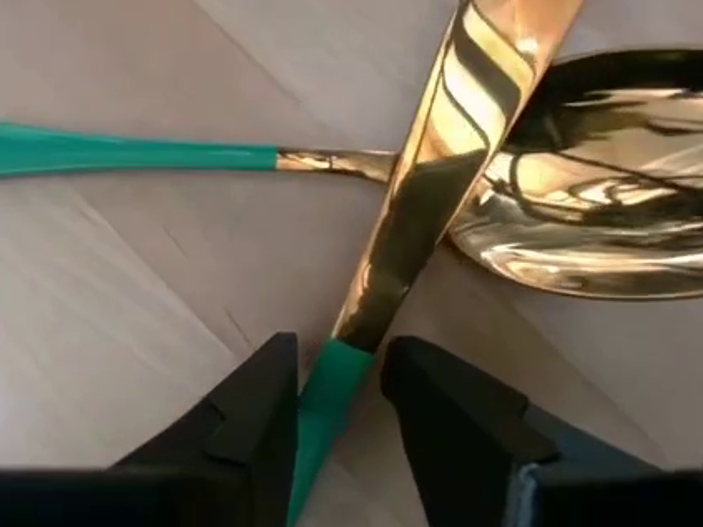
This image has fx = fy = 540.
wrist cam up-down from the tool axis to the spoon at (635, 170): 3.9 centimetres up
required lateral move for the spoon at (635, 170): right
